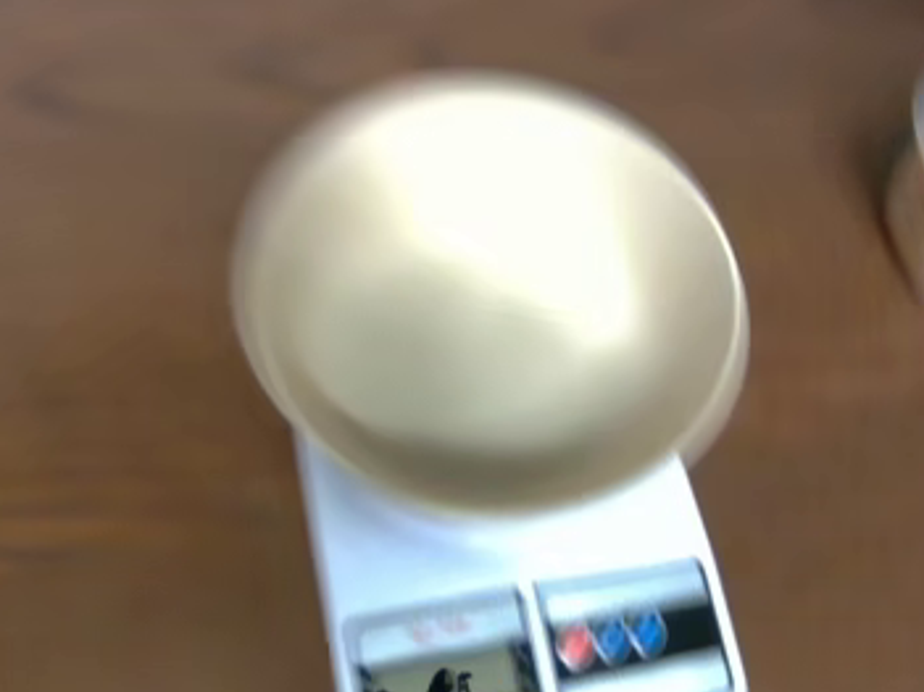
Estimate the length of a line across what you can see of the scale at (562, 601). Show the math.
Real size ~ 15.3 cm
Opposite edges: (325, 604), (722, 596)
Size in pixels = sqrt((722 - 325)**2 + (604 - 596)**2) = 397 px
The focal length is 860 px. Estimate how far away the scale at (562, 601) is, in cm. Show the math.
Distance = focal length * real size / size in pixels = 860 * 15.3 / 397 = 33.1 cm
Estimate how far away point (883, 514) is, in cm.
36.9
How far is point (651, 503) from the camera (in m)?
0.34
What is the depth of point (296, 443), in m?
0.36
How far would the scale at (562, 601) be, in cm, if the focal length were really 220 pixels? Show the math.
Distance = focal length * real size / size in pixels = 220 * 15.3 / 397 = 8.5 cm
